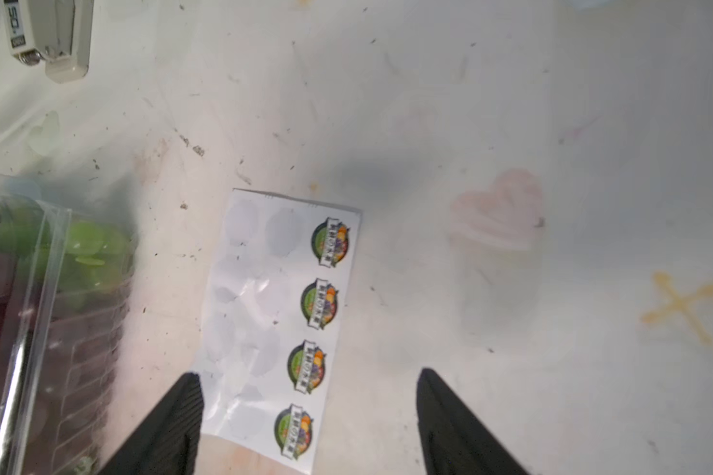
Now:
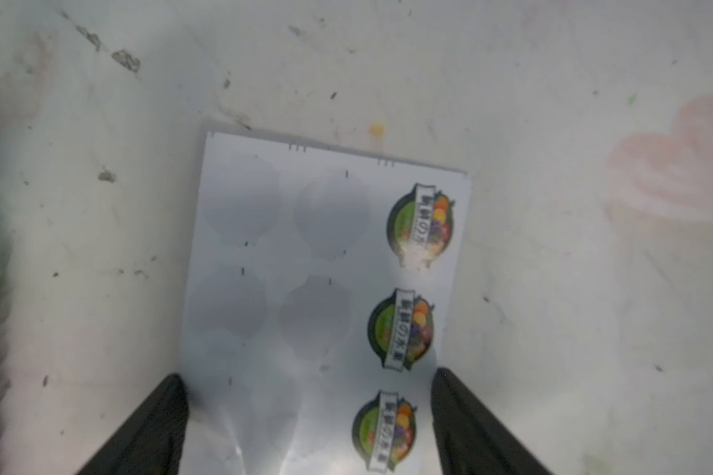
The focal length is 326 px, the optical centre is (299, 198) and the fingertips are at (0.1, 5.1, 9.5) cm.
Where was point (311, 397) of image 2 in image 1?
[267, 338]
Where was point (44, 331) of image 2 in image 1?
[147, 283]
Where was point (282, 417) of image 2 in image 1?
[250, 346]
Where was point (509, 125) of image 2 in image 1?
[383, 186]
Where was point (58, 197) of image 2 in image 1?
[162, 215]
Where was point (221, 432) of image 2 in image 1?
[216, 343]
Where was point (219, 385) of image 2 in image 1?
[219, 316]
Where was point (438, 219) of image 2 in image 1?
[340, 238]
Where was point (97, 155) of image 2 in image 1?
[181, 196]
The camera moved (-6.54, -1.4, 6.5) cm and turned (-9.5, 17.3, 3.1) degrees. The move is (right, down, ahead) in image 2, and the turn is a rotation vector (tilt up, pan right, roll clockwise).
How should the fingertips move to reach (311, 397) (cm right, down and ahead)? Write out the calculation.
In image 1: (267, 338)
Lens distortion: small
Without the rotation = (267, 338) rotated by (9.5, -17.3, -3.1) degrees = (173, 289)
Parallax in x = 173 - 311 = -138 px
Pixels from centre = 173 - 299 = -126 px
Depth = (focal length * move right - pixels from centre * move ahead) / parallax = (326 * (-6.54) - (-126) * 6.5) / (-138) = (-2132.04 - (-819)) / (-138) = -1313.04 / (-138) = 9.5 cm
Right of the camera ~ 0.3 cm
Down from the camera ~ 5.4 cm
From the fingertips = (right, down, depth) - fingertips = (0.3, 5.4, 9.5) - (0.1, 5.1, 9.5) = (0.2, 0.3, 0.0) cm
Would closing now pinch that exact spot? yes
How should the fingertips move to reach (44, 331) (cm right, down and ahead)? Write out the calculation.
In image 1: (147, 283)
Lens distortion: small
Without the rotation = (147, 283) rotated by (9.5, -17.3, -3.1) degrees = (16, 251)
Parallax in y = 251 - 331 = -80 px
Pixels from centre = 251 - 198 = 53 px
Depth = (focal length * move down - pixels from centre * move ahead) / parallax = (326 * (-1.4) - 53 * 6.5) / (-80) = (-456.4 - 344.5) / (-80) = -800.9 / (-80) = 10.0 cm
Right of the camera ~ -7.9 cm
Down from the camera ~ 3.8 cm
From the fingertips = (right, down, depth) - fingertips = (-7.9, 3.8, 10.0) - (0.1, 5.1, 9.5) = (-8.0, -1.3, 0.5) cm
Would closing now pinch that exact spot? no
